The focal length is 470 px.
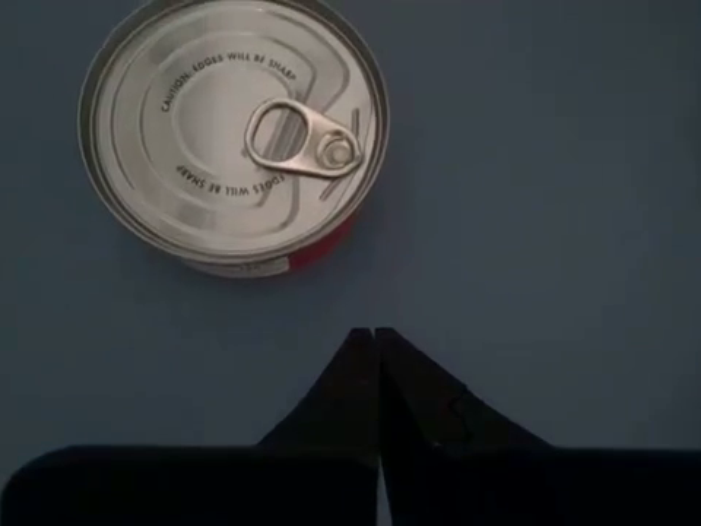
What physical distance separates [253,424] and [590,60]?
0.178 m

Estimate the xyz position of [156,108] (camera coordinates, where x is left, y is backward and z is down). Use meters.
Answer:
(0.055, -0.131, -0.044)

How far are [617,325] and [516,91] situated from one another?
0.089m

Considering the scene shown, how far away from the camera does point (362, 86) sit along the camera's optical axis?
5.37 inches

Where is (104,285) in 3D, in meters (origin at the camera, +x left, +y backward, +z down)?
(0.080, -0.149, 0.007)

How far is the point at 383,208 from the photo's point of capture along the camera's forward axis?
163mm

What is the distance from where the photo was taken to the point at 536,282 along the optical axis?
0.163 m

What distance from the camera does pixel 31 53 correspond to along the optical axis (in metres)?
0.162

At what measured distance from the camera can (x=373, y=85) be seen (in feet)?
0.449

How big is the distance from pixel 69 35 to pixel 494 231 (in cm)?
16.6

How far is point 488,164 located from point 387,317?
65mm

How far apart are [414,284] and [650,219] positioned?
0.088m

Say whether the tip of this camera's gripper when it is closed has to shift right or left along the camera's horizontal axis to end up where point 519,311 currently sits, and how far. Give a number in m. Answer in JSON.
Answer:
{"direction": "right", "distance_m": 0.051}

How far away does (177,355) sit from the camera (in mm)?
147

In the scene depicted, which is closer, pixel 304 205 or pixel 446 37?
pixel 304 205

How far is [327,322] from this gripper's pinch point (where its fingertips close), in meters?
0.046

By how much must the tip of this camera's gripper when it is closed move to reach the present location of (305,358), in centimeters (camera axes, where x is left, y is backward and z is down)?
(1.9, -4.1, 1.1)

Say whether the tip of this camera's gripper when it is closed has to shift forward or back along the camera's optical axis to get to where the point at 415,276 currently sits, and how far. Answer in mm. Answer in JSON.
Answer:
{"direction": "forward", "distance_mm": 50}

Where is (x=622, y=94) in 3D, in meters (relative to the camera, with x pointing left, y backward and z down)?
(-0.101, -0.180, -0.062)

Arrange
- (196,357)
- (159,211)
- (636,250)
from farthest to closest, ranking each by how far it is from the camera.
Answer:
(636,250) → (196,357) → (159,211)

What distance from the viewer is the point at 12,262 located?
147 millimetres

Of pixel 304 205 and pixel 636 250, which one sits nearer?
pixel 304 205

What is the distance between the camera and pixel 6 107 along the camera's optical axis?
6.19 inches

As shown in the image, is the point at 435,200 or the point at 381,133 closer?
the point at 381,133

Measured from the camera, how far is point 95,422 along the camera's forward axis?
140 millimetres

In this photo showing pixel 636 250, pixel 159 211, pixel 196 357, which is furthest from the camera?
pixel 636 250

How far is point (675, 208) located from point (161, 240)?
6.81 inches
